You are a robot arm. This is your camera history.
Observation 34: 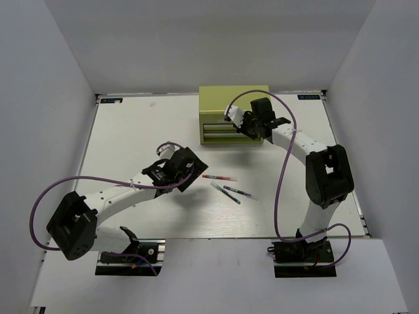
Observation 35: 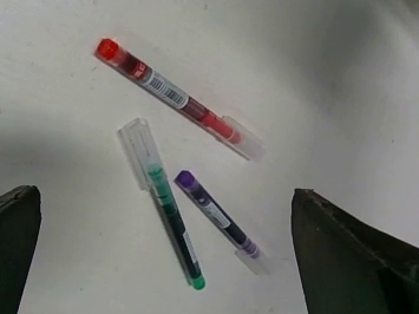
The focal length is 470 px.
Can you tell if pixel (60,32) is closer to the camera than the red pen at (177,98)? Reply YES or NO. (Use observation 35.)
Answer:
YES
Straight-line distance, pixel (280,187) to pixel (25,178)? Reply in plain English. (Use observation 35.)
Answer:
~196 millimeters
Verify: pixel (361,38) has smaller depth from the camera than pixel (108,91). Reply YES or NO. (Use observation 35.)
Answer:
NO
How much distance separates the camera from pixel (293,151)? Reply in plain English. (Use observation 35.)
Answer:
It's roughly 346 millimeters from the lens.
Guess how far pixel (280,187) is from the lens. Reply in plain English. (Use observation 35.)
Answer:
Roughly 352 millimeters from the viewpoint.
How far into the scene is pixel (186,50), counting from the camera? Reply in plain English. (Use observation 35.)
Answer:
Approximately 249 millimeters.
